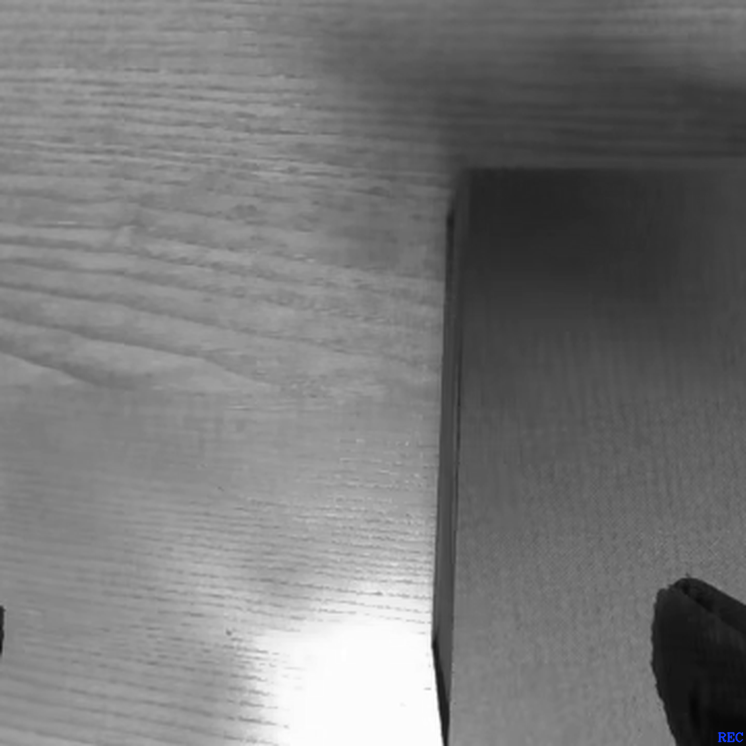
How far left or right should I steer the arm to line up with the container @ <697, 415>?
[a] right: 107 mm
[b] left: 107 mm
a
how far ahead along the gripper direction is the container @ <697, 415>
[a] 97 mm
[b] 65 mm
a
